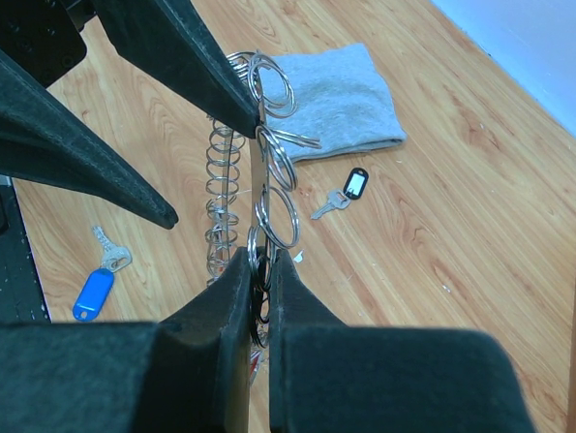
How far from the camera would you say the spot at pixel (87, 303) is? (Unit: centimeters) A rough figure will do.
Depth: 32 centimeters.

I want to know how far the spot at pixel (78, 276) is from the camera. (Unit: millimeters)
Maybe 337 millimeters.

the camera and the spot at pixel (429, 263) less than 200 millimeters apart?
No.

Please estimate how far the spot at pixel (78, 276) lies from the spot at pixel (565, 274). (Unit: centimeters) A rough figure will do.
Just about 52 centimeters.

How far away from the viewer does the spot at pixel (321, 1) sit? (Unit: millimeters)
The depth is 620 millimeters.

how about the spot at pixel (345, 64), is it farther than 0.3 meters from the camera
Yes.

